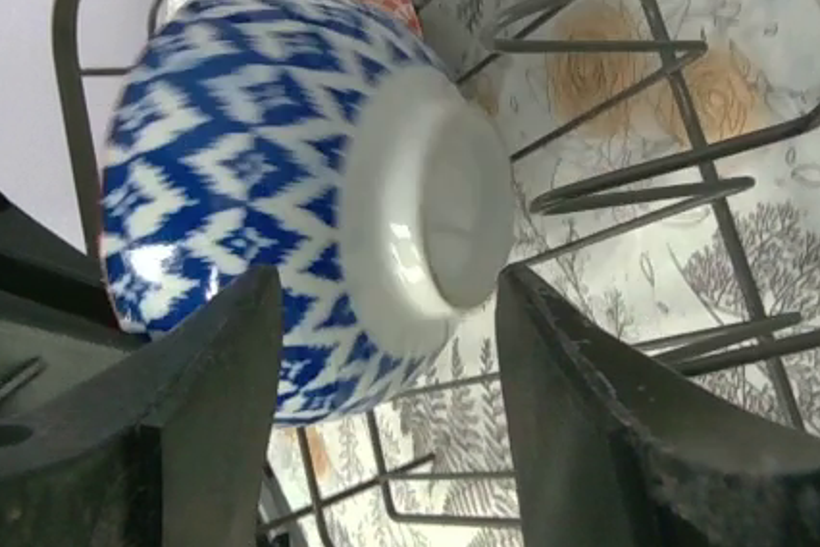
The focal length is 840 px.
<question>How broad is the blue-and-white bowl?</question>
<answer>roughly 8.2 centimeters</answer>
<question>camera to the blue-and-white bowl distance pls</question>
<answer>roughly 15.2 centimeters</answer>
